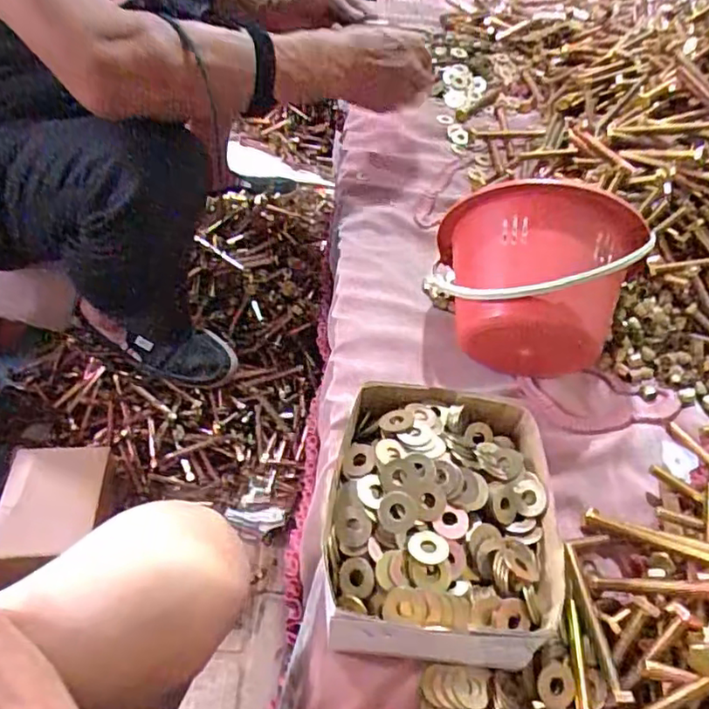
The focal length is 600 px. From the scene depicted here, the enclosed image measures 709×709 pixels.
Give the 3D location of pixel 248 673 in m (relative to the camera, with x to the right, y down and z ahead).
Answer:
(-0.140, 0.422, 0.795)

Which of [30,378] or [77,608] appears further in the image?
[30,378]

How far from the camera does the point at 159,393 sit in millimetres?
948

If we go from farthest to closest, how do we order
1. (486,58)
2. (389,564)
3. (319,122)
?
(319,122), (486,58), (389,564)

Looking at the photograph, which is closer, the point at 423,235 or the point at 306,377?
the point at 423,235

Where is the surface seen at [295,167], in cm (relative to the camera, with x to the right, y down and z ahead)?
(-14.5, -46.0, 147.7)

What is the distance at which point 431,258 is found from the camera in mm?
631

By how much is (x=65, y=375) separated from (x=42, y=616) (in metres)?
0.72

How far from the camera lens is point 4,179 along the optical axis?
2.186ft

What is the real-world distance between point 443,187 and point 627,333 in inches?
11.28

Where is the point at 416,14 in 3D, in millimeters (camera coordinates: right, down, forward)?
(96, -522, 923)

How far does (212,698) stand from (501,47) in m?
1.02

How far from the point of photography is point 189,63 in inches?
20.33

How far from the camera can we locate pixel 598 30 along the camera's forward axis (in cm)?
98.0

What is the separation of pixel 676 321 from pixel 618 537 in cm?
24.8

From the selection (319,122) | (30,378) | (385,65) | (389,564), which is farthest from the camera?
(319,122)

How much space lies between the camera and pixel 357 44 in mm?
628

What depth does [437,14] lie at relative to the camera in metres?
0.98

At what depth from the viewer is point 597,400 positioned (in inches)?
21.34

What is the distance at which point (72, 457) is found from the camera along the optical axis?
87.4cm

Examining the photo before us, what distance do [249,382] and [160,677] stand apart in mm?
626

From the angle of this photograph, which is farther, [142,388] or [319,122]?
[319,122]

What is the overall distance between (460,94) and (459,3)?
260mm
